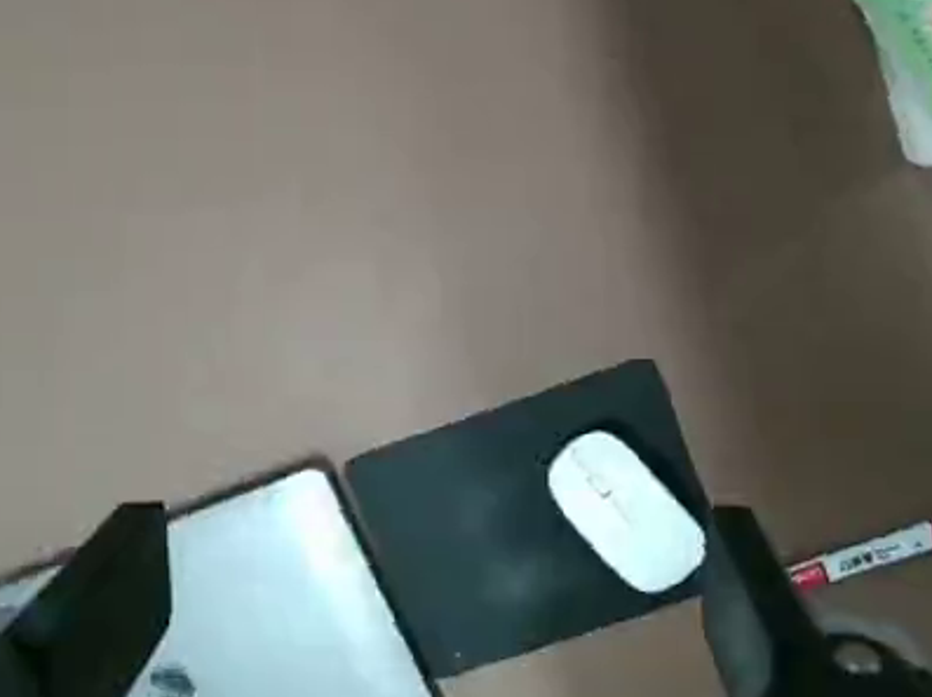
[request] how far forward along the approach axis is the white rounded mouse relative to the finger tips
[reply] 37.5cm
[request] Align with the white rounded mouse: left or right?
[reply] right
